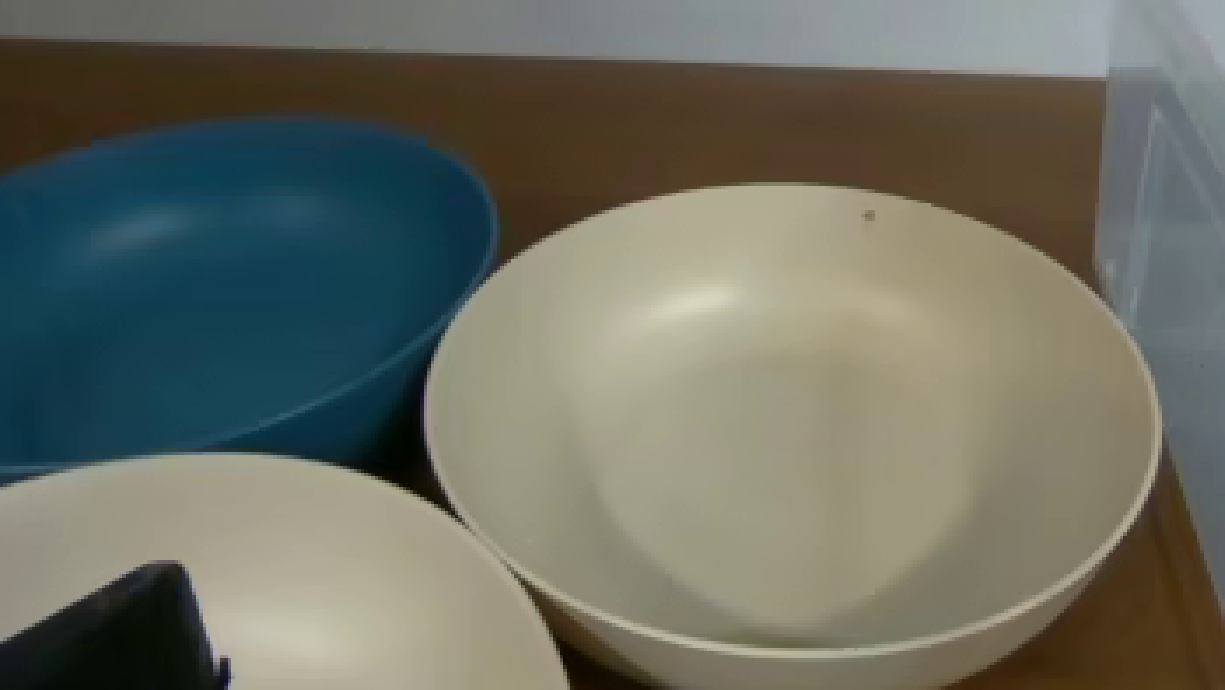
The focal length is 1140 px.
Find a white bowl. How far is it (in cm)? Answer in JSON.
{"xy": [789, 408], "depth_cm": 37.2}
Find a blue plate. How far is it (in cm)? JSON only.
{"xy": [183, 292], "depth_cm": 42.6}
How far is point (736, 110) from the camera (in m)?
0.575
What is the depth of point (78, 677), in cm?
7.7
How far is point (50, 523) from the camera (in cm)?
26.6
